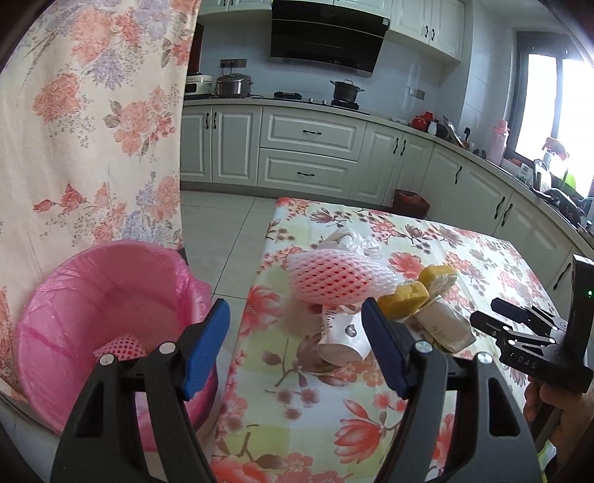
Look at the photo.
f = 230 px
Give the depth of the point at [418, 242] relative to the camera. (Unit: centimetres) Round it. Looks like 44 centimetres.
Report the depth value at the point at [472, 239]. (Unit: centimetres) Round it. 50 centimetres or so.
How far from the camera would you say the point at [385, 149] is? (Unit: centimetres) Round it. Its depth is about 149 centimetres.
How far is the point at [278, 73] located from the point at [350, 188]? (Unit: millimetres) The distance is about 1222 millimetres.
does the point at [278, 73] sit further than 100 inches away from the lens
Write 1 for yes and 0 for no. 0
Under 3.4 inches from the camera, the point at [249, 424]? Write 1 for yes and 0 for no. 0
